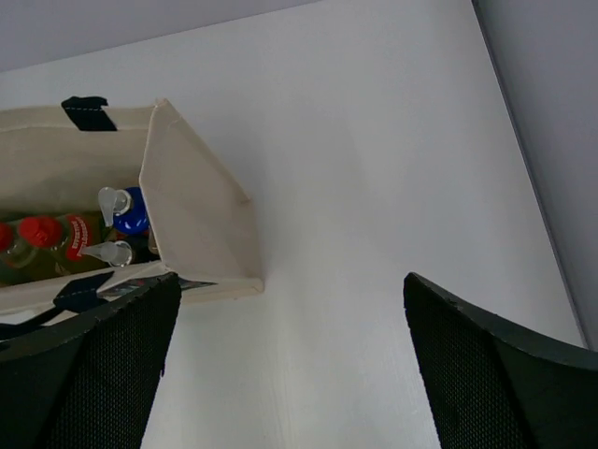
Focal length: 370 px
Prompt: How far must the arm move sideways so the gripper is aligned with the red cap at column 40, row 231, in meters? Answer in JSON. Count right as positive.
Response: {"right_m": -0.239}

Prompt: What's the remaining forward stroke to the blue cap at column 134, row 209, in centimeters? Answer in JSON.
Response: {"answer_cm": 18.5}

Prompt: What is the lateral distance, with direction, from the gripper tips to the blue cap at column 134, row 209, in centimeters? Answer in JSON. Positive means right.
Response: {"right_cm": -17.1}

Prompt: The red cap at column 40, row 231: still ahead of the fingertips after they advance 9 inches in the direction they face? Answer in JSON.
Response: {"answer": false}

